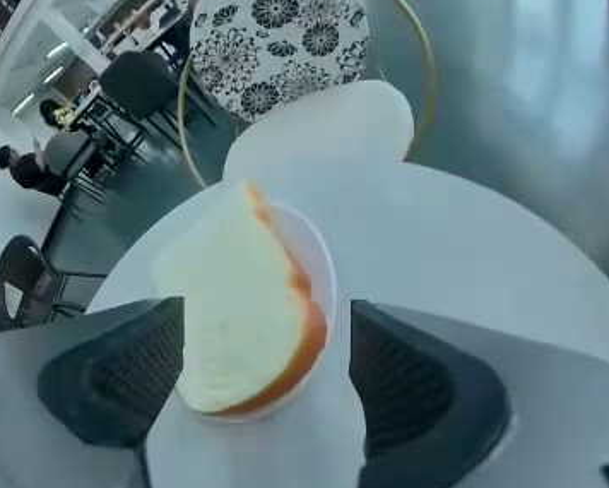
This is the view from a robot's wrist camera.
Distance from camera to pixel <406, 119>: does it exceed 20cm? Yes
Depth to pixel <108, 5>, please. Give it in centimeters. 207.3cm
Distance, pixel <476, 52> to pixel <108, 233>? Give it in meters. 2.872m
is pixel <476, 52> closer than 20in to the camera No
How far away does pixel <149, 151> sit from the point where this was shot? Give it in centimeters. 218.9cm
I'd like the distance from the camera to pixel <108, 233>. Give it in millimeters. 1877mm
